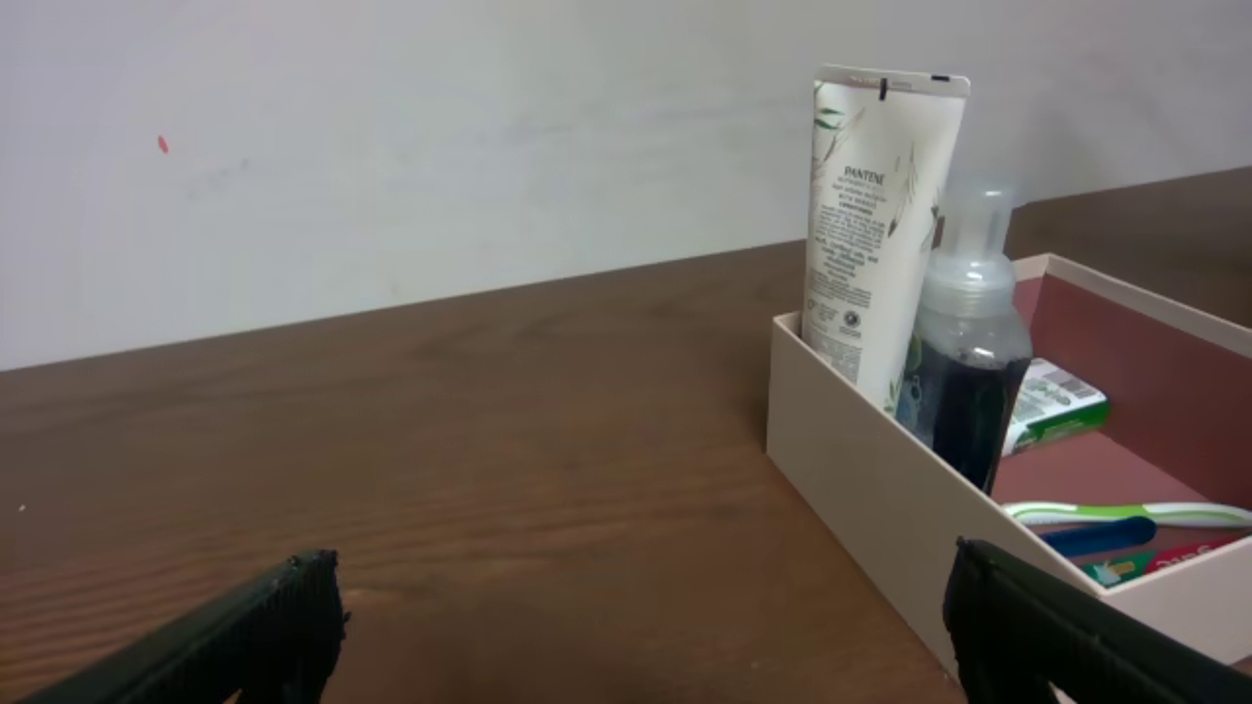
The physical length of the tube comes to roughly 12.7 cm.
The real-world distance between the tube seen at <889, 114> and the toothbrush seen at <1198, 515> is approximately 24.5 cm.
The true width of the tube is 5.3 cm.
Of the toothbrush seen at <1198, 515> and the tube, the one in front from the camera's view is the tube.
